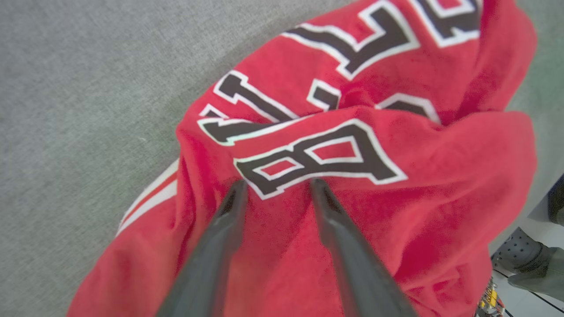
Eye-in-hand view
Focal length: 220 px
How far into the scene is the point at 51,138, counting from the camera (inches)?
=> 4.7 inches
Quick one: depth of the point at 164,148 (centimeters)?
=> 13.3 centimeters
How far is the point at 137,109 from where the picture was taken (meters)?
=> 0.128 meters
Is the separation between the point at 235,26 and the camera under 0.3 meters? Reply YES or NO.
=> YES
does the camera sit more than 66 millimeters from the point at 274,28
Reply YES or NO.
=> YES
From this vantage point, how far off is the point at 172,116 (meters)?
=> 0.133 meters
